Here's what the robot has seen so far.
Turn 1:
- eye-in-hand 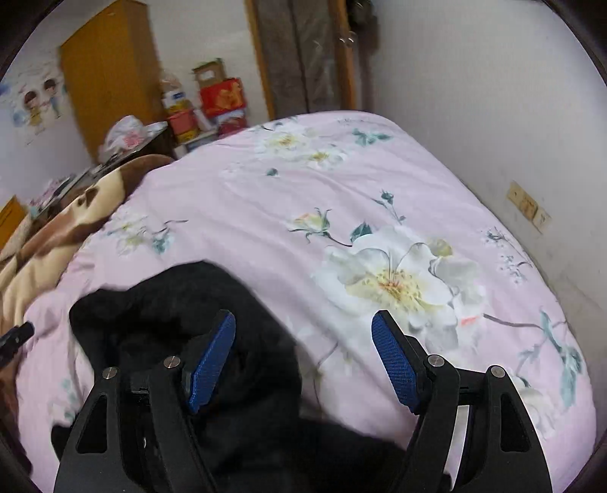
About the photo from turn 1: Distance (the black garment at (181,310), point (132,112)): 7 feet
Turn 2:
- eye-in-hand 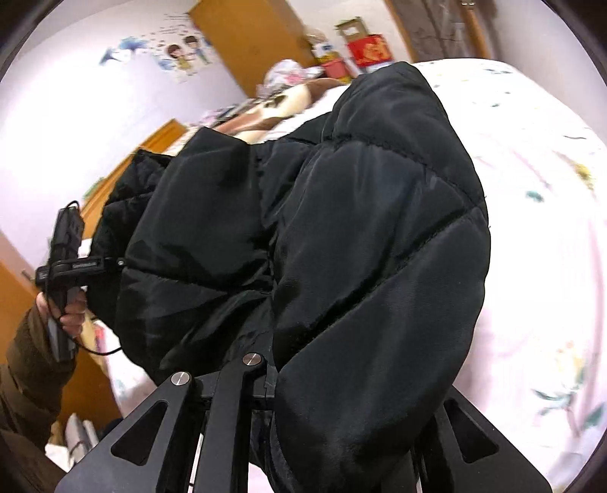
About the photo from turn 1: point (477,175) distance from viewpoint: 3 feet
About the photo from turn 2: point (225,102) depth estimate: 6 feet
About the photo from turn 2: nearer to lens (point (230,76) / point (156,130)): Point (156,130)
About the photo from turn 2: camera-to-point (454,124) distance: 1 foot
